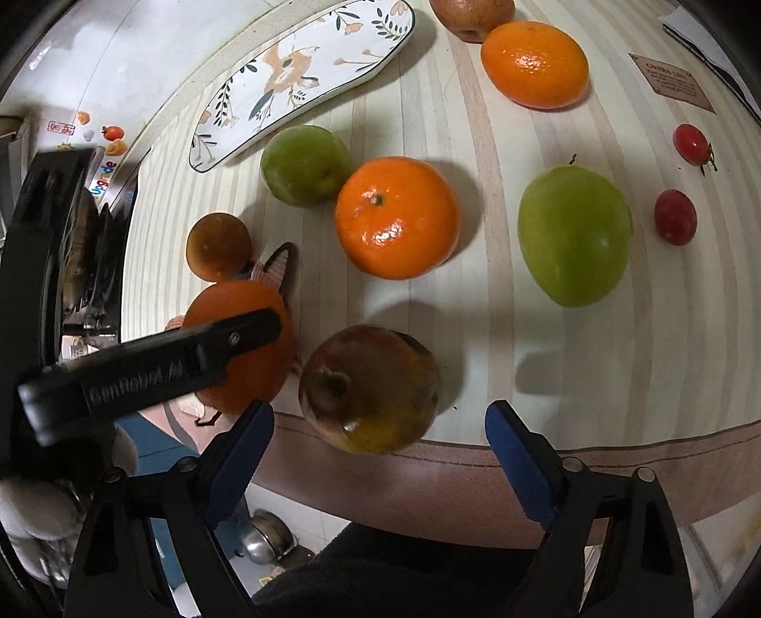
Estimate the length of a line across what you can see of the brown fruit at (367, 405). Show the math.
True size ≈ 5.3 cm
Endpoints: (364, 452), (373, 326)
Size in pixels = √((373 - 364)² + (452 - 326)²) = 126 px
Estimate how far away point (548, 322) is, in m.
0.118
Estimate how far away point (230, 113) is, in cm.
23.6
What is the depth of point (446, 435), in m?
0.138
